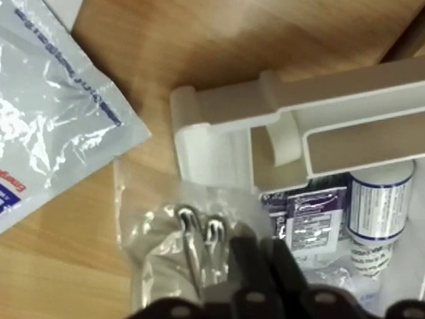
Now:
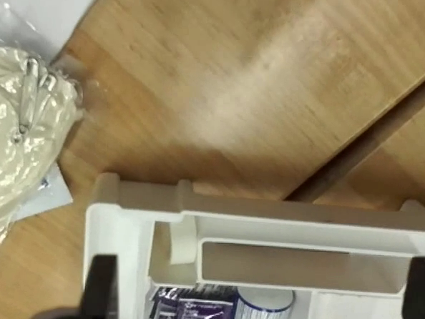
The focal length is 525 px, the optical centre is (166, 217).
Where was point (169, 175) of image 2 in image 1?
[246, 70]
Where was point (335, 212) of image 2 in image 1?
out of view
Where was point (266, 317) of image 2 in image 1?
[388, 193]
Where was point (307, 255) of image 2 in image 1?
[420, 115]
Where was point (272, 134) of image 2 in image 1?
out of view
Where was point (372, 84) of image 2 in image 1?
out of view
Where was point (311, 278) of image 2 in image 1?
out of view
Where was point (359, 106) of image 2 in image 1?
out of view
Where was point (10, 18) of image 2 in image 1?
out of view
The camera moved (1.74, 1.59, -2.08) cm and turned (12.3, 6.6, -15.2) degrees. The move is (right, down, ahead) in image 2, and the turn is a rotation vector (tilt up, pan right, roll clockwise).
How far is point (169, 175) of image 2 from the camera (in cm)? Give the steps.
Match in image 1: (246, 70)
Lens distortion: small
Without the rotation = (246, 70) rotated by (-12.3, -6.6, 15.2) degrees = (203, 203)
Shift in x = 203 - 169 = 34 px
Pixels from centre = 203 - 166 = 37 px
Depth = (focal length · move right - pixels from centre · move ahead) / shift = (525 · 1.74 - 37 · (-2.08)) / 34 = (913.5 - (-76.96)) / 34 = 990.46 / 34 = 29.1 cm
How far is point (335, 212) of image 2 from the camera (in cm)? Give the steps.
Match in image 1: out of view, so can't triangulate
Depth by eye ≈ 26.6 cm
